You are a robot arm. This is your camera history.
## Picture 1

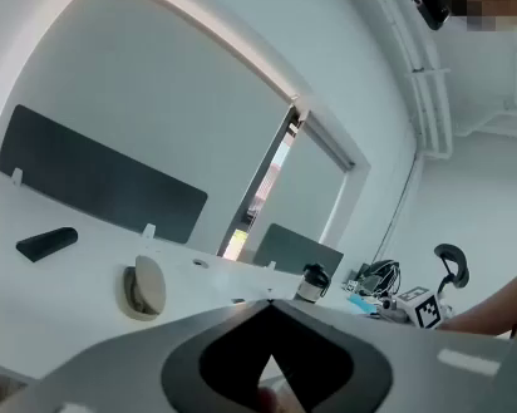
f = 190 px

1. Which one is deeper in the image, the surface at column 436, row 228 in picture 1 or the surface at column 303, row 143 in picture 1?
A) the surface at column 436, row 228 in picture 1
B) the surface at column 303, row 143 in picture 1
A)
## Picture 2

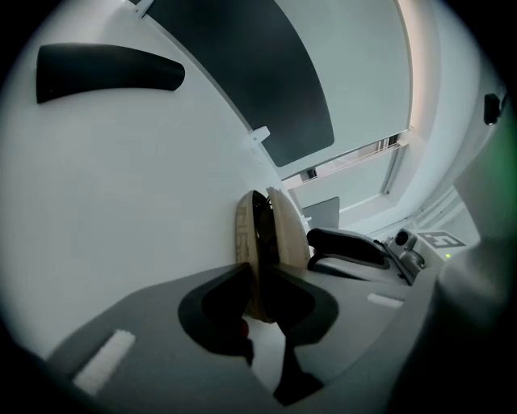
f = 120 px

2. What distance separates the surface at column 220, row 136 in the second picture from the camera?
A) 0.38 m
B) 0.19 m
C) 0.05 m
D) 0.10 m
B)
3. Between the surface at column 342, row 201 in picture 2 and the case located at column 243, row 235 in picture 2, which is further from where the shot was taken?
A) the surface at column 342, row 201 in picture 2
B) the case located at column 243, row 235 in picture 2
A)
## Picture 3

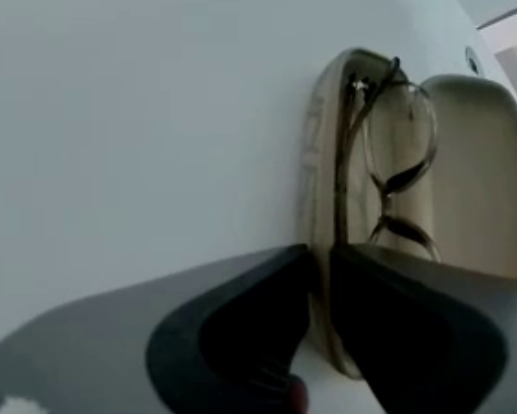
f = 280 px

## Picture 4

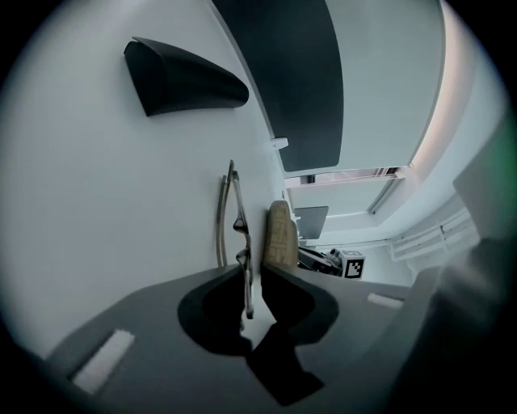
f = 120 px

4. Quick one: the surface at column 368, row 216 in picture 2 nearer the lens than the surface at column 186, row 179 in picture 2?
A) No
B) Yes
A)
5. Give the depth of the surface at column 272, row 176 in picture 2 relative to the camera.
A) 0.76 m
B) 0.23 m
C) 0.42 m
C)
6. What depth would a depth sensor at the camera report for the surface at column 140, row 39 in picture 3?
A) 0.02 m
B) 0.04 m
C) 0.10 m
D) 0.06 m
C)
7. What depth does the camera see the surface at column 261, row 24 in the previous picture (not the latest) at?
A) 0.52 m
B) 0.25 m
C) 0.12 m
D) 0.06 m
C)
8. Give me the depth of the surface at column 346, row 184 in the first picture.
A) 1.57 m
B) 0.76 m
A)
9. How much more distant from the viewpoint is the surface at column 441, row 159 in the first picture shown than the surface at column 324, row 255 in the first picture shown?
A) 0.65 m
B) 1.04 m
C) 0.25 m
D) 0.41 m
A)
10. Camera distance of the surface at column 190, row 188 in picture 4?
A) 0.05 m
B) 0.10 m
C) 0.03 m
B)
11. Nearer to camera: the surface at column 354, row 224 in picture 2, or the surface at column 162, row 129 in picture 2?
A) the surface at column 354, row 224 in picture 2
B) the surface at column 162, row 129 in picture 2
B)
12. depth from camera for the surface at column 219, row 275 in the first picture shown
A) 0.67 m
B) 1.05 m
A)
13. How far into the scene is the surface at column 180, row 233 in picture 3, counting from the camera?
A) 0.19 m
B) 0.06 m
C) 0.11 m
C)
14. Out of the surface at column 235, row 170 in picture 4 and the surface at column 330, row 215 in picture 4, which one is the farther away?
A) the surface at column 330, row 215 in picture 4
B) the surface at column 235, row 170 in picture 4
A)
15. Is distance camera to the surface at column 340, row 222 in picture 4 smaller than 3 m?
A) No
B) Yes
B)
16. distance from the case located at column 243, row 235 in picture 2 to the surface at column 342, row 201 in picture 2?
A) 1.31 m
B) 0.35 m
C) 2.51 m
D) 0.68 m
A)
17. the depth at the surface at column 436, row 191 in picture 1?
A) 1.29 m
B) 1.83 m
B)
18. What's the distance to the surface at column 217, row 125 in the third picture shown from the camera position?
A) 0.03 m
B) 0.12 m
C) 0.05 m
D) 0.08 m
B)
